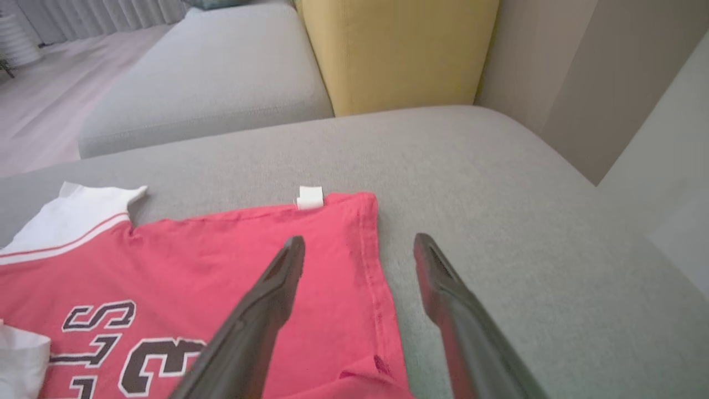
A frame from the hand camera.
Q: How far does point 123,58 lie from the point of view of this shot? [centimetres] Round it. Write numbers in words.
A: two hundred five centimetres
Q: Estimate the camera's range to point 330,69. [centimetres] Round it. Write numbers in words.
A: fifty-eight centimetres
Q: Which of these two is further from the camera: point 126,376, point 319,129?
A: point 319,129
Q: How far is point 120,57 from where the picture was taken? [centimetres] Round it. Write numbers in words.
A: two hundred eight centimetres
